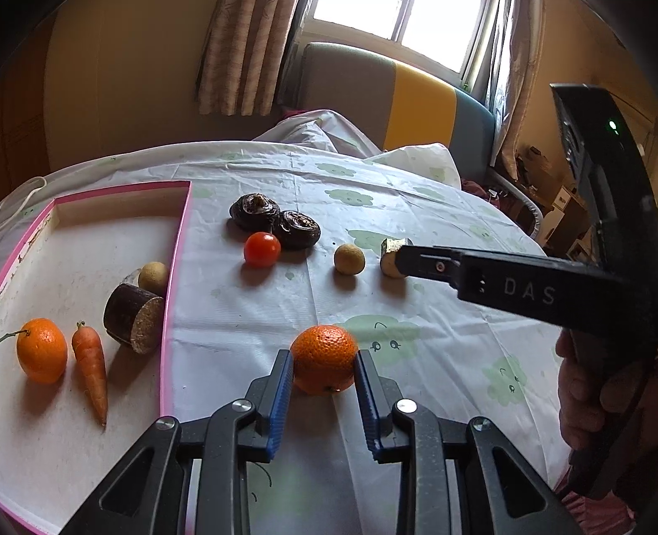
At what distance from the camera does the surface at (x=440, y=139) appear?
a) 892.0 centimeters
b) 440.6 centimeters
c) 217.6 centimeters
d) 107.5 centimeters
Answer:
d
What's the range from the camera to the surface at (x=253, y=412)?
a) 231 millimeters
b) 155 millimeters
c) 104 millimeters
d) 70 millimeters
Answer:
d
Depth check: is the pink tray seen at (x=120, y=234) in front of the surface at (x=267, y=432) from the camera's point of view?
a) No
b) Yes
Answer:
a
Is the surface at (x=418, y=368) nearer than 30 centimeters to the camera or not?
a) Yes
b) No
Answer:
a
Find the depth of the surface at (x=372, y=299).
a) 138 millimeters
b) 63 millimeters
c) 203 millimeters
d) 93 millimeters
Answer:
c
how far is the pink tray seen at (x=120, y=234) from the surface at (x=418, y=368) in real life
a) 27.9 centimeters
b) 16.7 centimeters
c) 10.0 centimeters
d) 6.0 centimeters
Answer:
a
